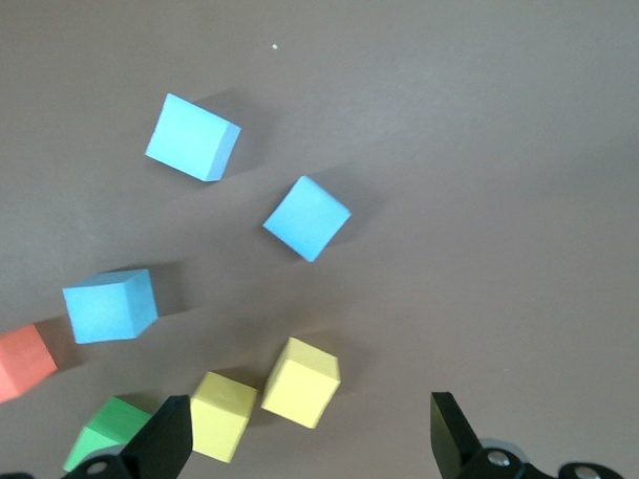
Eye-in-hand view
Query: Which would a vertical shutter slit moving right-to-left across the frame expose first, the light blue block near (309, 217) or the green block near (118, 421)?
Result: the light blue block
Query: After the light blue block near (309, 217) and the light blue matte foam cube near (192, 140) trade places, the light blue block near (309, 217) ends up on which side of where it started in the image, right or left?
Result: left
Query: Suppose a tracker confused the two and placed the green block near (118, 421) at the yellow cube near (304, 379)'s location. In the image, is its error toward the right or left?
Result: right
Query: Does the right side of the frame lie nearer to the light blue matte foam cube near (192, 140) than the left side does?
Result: no
